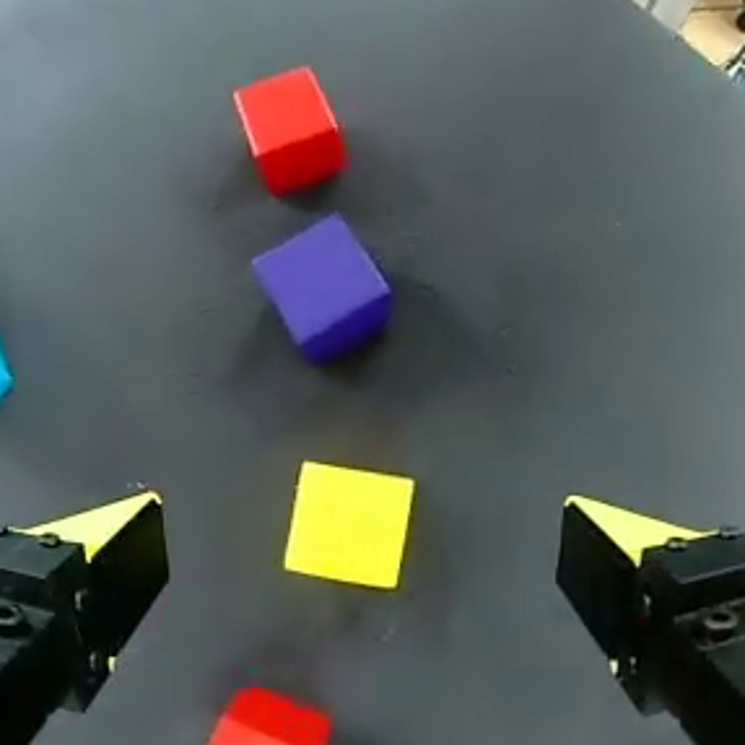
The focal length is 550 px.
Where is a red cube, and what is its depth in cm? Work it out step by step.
Pixel: (292, 125)
Edges: (249, 145), (333, 117)
Span in the image = √((333 − 249)² + (145 − 117)²) = 89 px
Real span ≈ 2.9 cm
Distance = focal length × real span / span in the image = 550 × 2.9 / 89 = 17.9 cm
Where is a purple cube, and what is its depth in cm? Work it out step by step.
Pixel: (320, 279)
Edges: (296, 237), (360, 344)
Span in the image = √((360 − 296)² + (344 − 237)²) = 125 px
Real span ≈ 3.9 cm
Distance = focal length × real span / span in the image = 550 × 3.9 / 125 = 17.2 cm
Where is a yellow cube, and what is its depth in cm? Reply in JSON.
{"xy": [349, 525], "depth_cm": 13.6}
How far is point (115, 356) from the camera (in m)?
0.18
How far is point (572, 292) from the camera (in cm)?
18.3
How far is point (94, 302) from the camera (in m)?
0.19
